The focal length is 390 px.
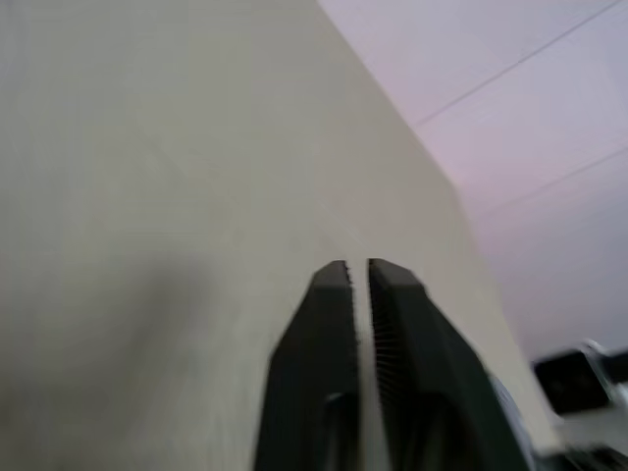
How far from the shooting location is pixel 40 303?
0.104 m

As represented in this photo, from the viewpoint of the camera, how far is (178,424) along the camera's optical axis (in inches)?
4.58

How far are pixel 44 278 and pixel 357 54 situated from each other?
686mm

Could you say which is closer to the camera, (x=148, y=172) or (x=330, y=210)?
(x=148, y=172)

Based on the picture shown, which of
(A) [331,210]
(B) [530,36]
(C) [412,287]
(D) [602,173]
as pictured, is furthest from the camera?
(D) [602,173]

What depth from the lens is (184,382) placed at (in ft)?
0.410

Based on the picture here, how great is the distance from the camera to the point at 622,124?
0.836m

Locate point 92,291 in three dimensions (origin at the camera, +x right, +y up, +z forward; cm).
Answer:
(-6.6, -1.6, 11.5)

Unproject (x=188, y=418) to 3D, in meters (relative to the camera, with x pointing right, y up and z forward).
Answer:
(-0.039, -0.057, 0.120)

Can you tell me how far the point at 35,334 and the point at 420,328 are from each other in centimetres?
9.7

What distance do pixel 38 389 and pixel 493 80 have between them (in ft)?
2.790

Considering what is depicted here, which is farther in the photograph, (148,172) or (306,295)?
(148,172)

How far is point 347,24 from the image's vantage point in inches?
25.55

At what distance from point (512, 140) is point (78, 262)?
0.931 meters

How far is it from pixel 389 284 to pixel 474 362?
0.071ft

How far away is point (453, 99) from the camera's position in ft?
2.536

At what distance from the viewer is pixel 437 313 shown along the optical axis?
76mm

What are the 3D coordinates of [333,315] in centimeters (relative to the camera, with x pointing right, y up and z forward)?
(0.4, -1.5, 7.3)

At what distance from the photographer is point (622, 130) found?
2.777ft

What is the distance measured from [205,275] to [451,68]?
0.728 metres

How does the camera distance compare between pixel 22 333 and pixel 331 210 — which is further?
pixel 331 210

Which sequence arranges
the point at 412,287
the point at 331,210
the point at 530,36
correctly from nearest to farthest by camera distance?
the point at 412,287 → the point at 331,210 → the point at 530,36

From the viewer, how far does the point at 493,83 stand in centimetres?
75.3
